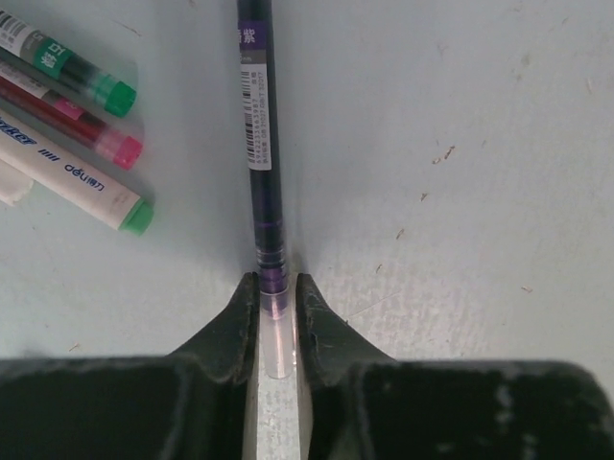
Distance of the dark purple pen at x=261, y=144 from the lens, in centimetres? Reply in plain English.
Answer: Looks like 11.9 cm.
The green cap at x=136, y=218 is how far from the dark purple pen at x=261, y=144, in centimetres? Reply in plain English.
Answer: About 4.7 cm, straight-line.
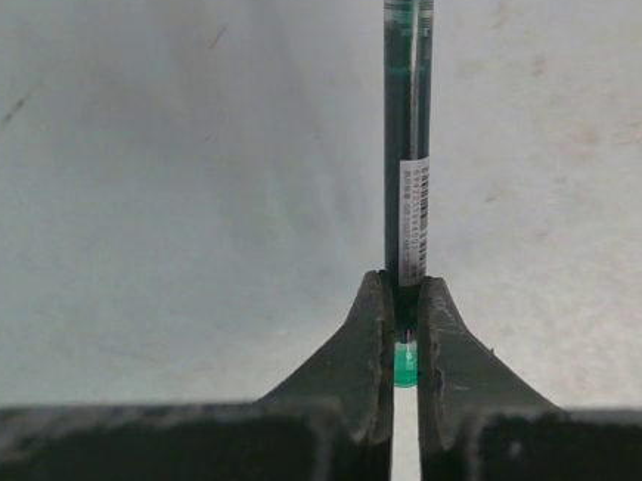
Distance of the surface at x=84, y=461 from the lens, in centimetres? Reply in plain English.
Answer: Looks like 3.6 cm.
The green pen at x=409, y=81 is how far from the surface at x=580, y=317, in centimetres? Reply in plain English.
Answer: About 10.8 cm, straight-line.
